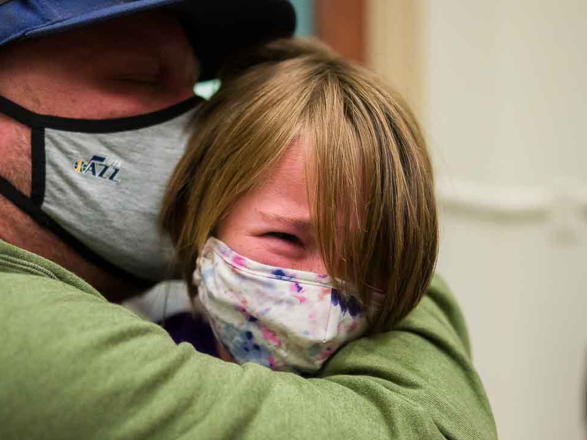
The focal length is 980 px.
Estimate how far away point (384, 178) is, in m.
0.63
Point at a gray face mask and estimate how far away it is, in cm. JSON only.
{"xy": [99, 181], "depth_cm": 65.1}
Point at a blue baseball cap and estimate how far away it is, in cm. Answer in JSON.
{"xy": [32, 10], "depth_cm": 61.7}
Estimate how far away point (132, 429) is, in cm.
47.6
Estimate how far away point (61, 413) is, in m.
0.47
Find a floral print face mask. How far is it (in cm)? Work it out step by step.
Position in the image: (274, 310)
Endpoints: (193, 277), (347, 341)
Apparent size = sqrt((347 - 193)^2 + (341 - 277)^2) = 167 px
Physical size ≈ 10.6 cm
Depth = focal length * physical size / apparent size = 980 * 10.6 / 167 = 62.2 cm
